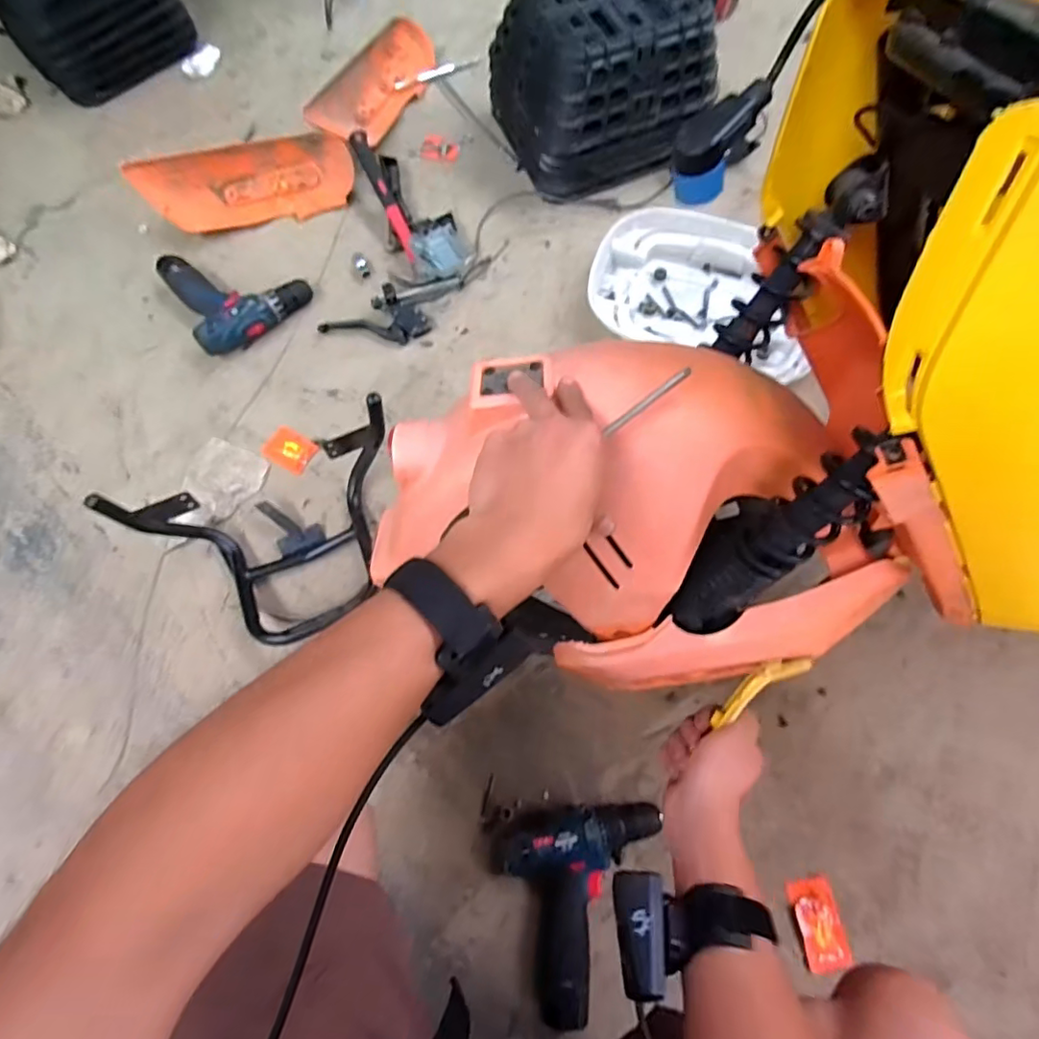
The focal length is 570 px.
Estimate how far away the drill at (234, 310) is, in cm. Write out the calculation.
Edge pixels: (155, 267), (312, 298)
True size ≈ 24.7 cm
Apparent size = √((312 - 155)² + (298 - 267)²) = 160 px
Depth = focal length × true size / apparent size = 570 × 24.7 / 160 = 88.0 cm
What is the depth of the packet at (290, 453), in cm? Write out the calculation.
Edge pixels: (268, 437), (309, 464)
True size ≈ 7.0 cm
Apparent size = √((309 - 268)² + (464 - 437)²) = 49 px
Depth = focal length × true size / apparent size = 570 × 7.0 / 49 = 81.4 cm
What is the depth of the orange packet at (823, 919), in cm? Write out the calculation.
Edge pixels: (804, 877), (833, 973)
True size ≈ 11.2 cm
Apparent size = √((833 - 804)² + (973 - 877)²) = 100 px
Depth = focal length × true size / apparent size = 570 × 11.2 / 100 = 63.8 cm
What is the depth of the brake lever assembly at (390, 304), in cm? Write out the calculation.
Edge pixels: (318, 331), (465, 281)
True size ≈ 23.8 cm
Apparent size = √((465 - 318)² + (331 - 281)²) = 155 px
Depth = focal length × true size / apparent size = 570 × 23.8 / 155 = 87.5 cm
